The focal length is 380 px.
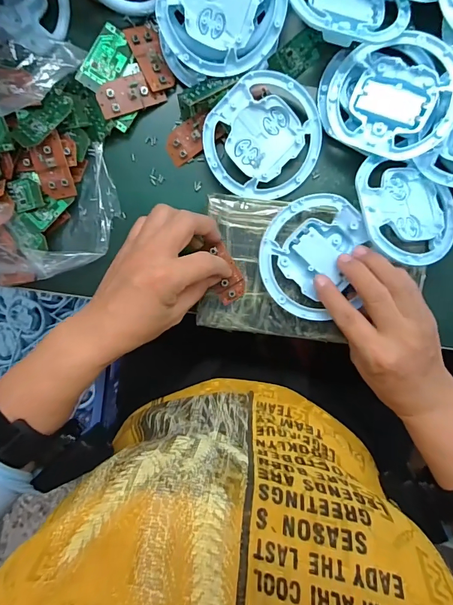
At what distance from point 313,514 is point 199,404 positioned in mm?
162

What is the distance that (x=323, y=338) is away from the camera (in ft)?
1.188

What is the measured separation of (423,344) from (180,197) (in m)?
0.253

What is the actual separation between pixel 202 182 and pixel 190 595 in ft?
1.038

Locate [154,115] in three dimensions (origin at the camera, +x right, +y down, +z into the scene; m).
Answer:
(-0.068, -0.178, 0.365)

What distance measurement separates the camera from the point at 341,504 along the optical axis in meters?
0.241

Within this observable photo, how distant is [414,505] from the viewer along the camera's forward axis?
1.147ft

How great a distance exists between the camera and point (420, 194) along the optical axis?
0.342 meters

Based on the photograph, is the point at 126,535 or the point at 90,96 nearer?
the point at 126,535

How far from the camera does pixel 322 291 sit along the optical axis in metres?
0.323

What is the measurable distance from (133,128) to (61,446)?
0.964 ft

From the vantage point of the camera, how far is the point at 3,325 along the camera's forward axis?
0.969 metres

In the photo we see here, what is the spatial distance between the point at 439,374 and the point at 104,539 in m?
0.283

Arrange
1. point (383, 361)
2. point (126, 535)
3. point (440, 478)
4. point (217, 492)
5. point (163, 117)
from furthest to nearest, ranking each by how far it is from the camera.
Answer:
1. point (163, 117)
2. point (440, 478)
3. point (383, 361)
4. point (217, 492)
5. point (126, 535)

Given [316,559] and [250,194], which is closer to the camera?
[316,559]

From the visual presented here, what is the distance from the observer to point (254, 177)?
353 mm

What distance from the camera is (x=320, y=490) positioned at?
25.0 cm

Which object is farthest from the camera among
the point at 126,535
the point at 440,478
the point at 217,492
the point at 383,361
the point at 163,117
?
the point at 163,117

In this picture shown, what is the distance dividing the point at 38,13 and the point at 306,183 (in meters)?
0.290

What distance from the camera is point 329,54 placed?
34.9 cm

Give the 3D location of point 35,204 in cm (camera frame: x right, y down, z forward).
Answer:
(-18.1, -9.3, 36.4)

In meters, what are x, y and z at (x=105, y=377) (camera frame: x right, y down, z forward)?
(-0.242, 0.149, 0.763)
